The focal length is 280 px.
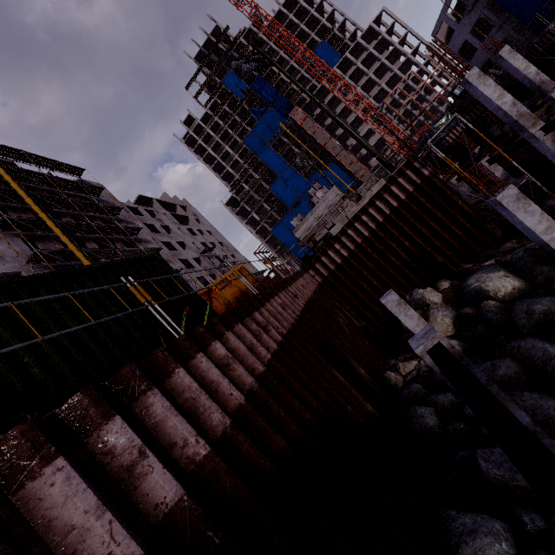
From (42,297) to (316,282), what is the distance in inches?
514

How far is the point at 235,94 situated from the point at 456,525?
9208 centimetres

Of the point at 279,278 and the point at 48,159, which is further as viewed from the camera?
the point at 279,278

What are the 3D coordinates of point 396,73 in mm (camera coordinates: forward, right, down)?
(65688, 28225, -48342)

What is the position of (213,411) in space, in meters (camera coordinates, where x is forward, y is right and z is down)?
(3.26, -0.75, 1.57)

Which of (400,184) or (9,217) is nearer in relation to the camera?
(400,184)

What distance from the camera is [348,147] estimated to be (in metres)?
70.1

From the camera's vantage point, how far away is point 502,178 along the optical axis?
17.4 m

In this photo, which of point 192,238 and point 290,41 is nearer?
point 192,238

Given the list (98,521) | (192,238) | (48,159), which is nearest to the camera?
(98,521)

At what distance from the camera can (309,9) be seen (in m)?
72.1

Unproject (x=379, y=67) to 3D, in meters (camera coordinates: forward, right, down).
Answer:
(67.75, 24.88, -51.34)

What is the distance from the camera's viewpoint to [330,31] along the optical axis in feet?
233

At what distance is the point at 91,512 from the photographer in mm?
1852

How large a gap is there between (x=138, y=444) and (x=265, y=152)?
78.6 m

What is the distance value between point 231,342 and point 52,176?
38.6 meters

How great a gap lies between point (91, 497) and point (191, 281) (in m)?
39.6

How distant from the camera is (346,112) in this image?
72875 mm

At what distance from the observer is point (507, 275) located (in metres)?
10.2

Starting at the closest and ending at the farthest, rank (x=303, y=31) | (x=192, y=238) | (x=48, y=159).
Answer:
(x=48, y=159) → (x=192, y=238) → (x=303, y=31)

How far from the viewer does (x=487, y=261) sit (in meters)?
12.5

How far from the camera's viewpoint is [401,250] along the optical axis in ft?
47.1

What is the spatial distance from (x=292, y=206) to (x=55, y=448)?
2911 inches
